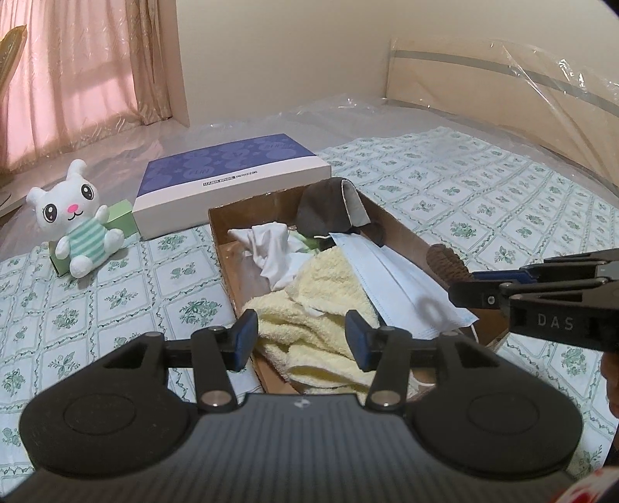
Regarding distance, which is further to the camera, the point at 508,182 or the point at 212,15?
the point at 212,15

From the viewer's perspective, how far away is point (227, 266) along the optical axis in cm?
36.6

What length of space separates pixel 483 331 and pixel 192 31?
1.376 m

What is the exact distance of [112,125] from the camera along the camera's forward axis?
1.482 meters

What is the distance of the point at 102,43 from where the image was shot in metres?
1.156

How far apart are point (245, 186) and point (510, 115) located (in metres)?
1.327

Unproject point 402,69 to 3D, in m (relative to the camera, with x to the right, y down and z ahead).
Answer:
(0.609, -1.066, 1.442)

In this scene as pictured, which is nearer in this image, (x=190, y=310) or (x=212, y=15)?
(x=190, y=310)

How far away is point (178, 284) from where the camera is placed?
0.358m

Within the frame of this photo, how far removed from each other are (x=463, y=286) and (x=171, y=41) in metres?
1.533

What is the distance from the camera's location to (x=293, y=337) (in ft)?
0.787

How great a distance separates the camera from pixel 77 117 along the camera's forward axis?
1299 mm

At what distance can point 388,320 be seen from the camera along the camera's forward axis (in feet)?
0.792

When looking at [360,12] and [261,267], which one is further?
[360,12]

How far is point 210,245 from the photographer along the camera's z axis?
42.6cm

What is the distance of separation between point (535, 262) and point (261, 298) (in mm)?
416

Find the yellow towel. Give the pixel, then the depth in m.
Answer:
[309, 294], 0.266 m

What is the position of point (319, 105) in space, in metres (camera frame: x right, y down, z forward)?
(0.084, -0.667, 1.266)
